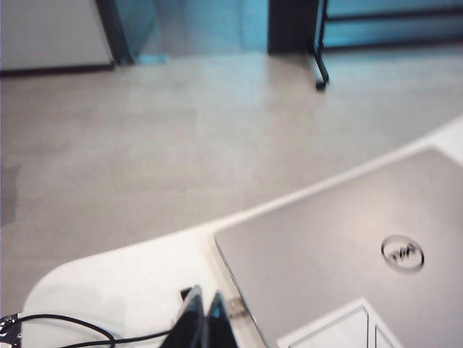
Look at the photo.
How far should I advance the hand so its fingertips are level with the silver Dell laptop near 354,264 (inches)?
7.0
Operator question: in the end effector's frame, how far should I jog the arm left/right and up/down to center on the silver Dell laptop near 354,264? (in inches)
right: 4.8, down: 6.1
